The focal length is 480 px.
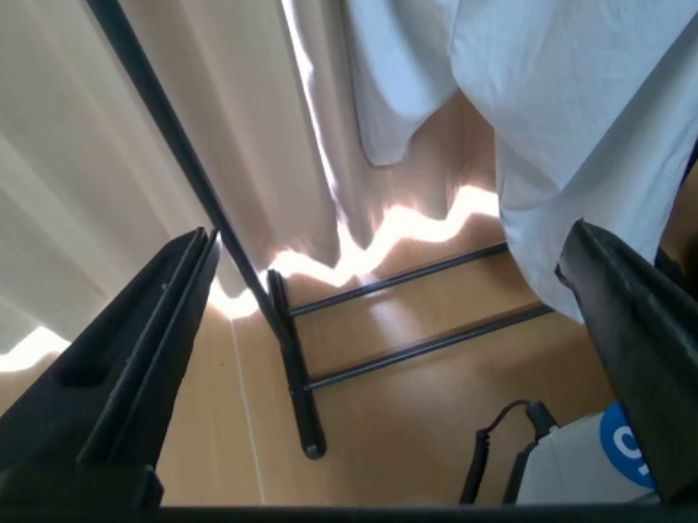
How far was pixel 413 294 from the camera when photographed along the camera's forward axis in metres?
0.998

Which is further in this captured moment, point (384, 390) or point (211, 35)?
point (384, 390)

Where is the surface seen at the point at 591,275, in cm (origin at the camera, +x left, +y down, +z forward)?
(-8.0, 0.5, 15.5)

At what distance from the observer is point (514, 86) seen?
42.9cm

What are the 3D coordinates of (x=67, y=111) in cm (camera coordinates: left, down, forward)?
(39.0, -20.9, 66.1)

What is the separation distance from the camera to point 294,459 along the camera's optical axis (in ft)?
2.803

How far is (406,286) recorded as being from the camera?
100.9 centimetres

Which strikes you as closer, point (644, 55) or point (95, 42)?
point (644, 55)

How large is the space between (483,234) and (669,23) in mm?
730

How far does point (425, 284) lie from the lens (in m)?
1.007

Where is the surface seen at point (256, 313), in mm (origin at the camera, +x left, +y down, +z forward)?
(198, 111, 1031)

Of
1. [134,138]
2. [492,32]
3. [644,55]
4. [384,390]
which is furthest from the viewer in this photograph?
[384,390]

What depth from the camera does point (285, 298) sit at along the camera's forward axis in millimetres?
1033

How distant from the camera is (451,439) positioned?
83.0 cm

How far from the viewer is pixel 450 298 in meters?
0.979

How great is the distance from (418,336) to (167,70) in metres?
0.635

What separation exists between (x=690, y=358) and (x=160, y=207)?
2.870 feet

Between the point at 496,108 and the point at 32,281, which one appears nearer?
the point at 496,108

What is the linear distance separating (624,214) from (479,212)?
583 millimetres

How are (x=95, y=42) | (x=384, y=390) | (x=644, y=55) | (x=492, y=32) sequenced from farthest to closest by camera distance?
(x=384, y=390)
(x=95, y=42)
(x=492, y=32)
(x=644, y=55)

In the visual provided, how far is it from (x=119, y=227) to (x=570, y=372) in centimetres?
84.8

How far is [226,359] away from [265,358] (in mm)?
84

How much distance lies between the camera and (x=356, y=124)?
2.557 ft
